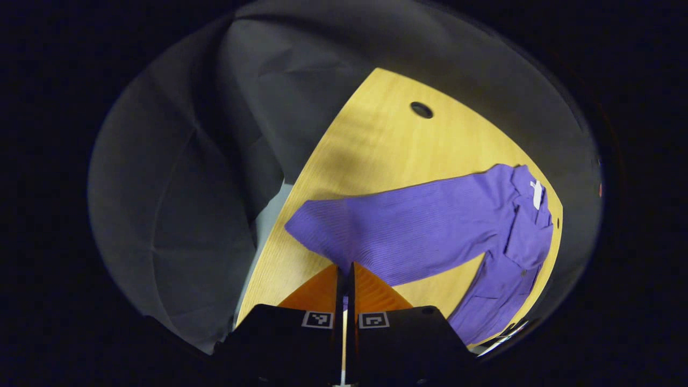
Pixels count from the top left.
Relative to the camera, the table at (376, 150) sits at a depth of 9 inches.
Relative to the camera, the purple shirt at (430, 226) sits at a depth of 8 inches.
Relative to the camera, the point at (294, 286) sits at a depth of 7 inches.
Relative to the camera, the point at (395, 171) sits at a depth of 9 inches.
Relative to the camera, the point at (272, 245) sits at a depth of 7 inches.
